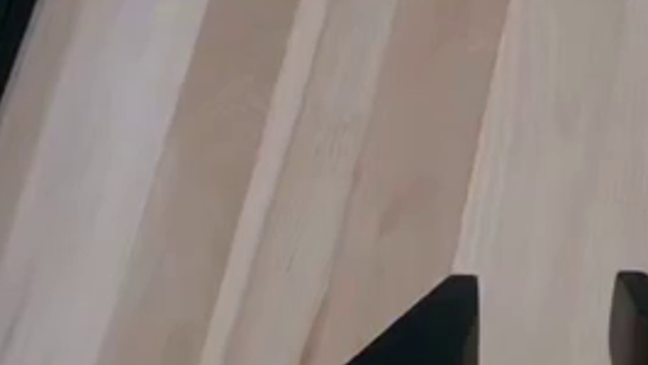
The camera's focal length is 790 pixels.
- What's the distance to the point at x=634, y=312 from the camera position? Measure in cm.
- 8.7 cm.
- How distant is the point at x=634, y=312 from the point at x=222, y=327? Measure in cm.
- 25.9 cm.
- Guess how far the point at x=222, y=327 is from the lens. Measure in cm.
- 33.1 cm.
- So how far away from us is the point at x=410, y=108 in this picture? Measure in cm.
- 32.4 cm.
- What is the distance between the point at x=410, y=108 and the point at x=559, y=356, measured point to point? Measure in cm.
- 11.7 cm.
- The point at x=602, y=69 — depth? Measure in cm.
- 29.2 cm.
